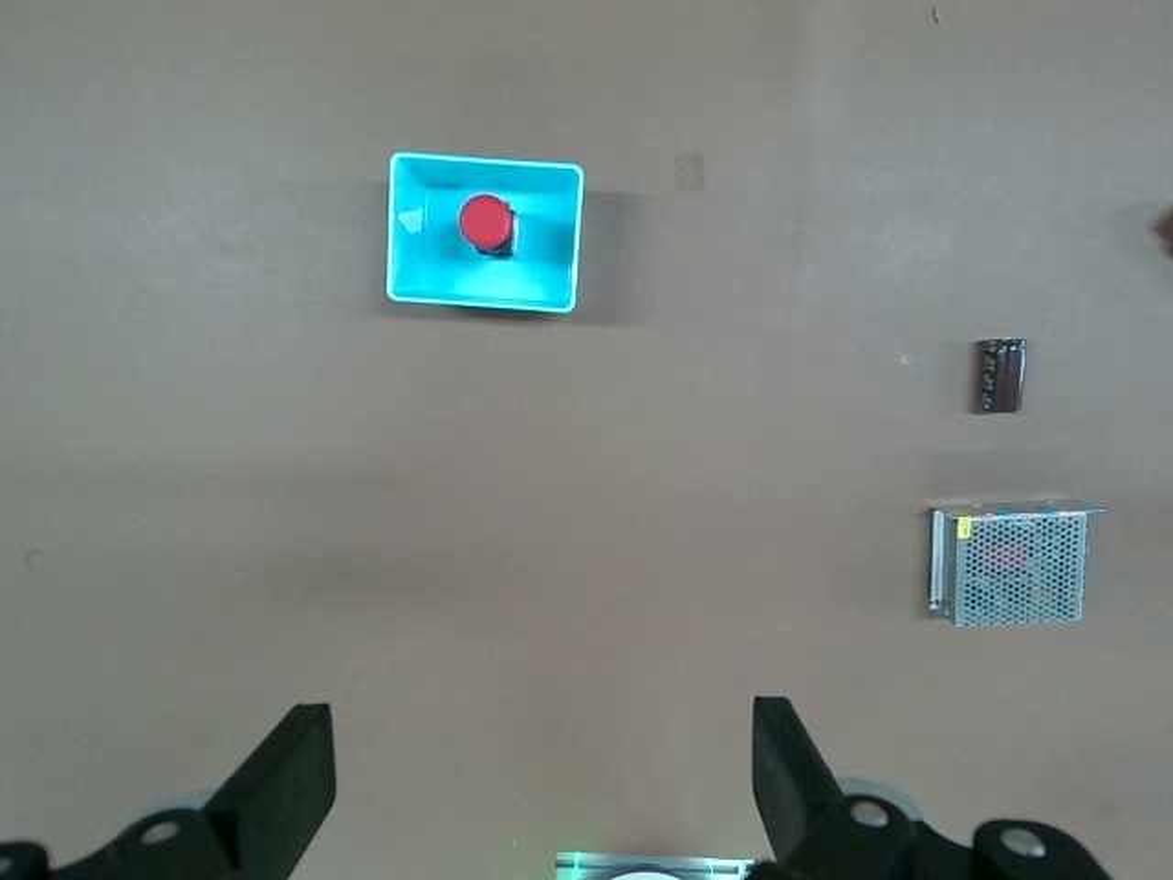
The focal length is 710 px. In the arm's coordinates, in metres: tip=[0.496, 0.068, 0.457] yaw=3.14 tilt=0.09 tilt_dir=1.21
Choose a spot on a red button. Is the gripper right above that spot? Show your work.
Red button: pixel (486, 219)
Spot straight below the gripper: (597, 427)
Gap right in the picture ≈ -0.078 m
Gap up in the picture ≈ 0.168 m
Picture right, in the arm's axes = (cos(yaw), sin(yaw)) = (cos(3.14), sin(3.14)) = (-1.000, 0.002)
Picture up, in the arm's axes = (-sin(yaw), cos(yaw)) = (-0.002, -1.000)
Move = gap right × picture right + gap up × picture up = -0.078 × (-1.000, 0.002) + 0.168 × (-0.002, -1.000) = (0.078, -0.168) m
New position = tip + move = (0.496, 0.068) + (0.078, -0.168) = (0.574, -0.100) m
Length of the move = √(0.078² + (-0.168)²) = 0.185 m
Lined up (within 0.02 m)? 0.185 ≥ 0.02, so no
